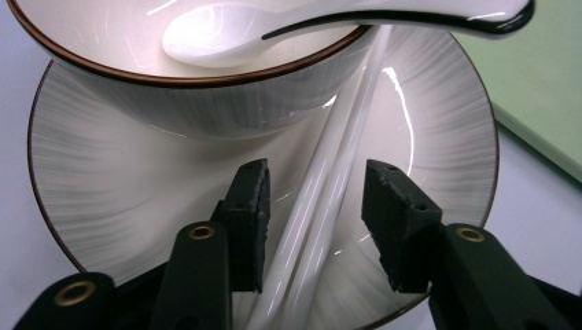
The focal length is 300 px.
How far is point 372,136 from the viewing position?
14.3 cm

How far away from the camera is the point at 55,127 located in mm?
110

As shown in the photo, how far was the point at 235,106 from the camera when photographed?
0.076 metres

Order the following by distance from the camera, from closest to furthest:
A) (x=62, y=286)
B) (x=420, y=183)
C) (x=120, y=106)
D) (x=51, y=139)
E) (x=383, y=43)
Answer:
(x=62, y=286) → (x=120, y=106) → (x=51, y=139) → (x=420, y=183) → (x=383, y=43)

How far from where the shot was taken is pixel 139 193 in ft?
0.393

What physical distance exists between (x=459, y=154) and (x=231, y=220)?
103 millimetres

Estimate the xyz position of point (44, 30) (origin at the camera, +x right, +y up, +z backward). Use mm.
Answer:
(-64, 35, -77)

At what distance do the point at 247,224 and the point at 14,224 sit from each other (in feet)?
0.377

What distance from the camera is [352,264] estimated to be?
0.377 ft

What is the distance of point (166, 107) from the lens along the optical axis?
7.6 cm

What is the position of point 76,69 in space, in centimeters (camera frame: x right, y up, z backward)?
(-5.1, 2.2, -7.0)

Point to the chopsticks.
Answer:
(330,186)

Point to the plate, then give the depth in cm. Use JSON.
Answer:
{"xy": [438, 138], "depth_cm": 13.5}

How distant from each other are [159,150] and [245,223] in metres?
0.078

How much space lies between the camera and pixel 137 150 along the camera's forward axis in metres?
0.128

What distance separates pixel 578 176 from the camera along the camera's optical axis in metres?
0.141

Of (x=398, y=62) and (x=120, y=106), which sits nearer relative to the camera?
(x=120, y=106)

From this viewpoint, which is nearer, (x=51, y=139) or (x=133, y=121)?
(x=51, y=139)
